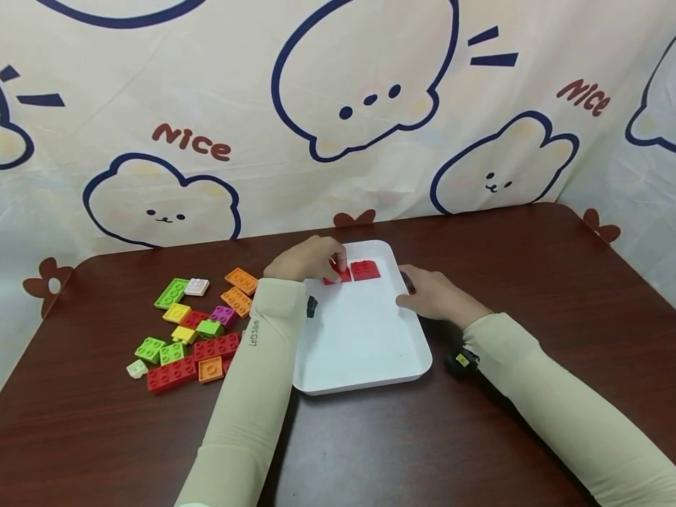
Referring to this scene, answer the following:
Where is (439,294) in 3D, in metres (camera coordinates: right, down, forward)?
(0.132, 0.060, 0.438)

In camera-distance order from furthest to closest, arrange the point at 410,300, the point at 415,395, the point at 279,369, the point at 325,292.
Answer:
the point at 325,292, the point at 410,300, the point at 415,395, the point at 279,369

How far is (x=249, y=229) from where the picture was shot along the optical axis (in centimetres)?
65.4

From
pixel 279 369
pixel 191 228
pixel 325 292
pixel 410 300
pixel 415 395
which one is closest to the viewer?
pixel 279 369

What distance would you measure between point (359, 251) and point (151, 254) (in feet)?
1.350

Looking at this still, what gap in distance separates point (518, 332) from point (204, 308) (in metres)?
0.448

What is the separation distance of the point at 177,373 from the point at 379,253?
1.216 feet

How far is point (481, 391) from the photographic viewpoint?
43.4 cm

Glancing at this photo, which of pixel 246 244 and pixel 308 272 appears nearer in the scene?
pixel 308 272

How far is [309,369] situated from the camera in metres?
0.465

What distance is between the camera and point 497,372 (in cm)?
38.0

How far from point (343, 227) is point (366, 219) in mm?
52

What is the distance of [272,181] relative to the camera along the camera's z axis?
57.1cm

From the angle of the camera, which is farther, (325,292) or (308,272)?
(325,292)

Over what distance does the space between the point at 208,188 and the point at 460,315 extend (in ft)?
1.444

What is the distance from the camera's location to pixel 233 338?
0.492 metres

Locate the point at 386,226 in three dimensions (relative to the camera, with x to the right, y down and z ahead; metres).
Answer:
(0.101, -0.062, 0.703)

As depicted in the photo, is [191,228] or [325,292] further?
[191,228]

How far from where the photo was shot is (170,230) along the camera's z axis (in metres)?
0.625

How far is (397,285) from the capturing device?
22.50 inches

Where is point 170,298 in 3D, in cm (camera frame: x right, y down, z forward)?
(-27.9, 8.4, 55.9)

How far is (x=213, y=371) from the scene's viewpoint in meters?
0.469

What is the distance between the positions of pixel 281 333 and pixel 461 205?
458 mm
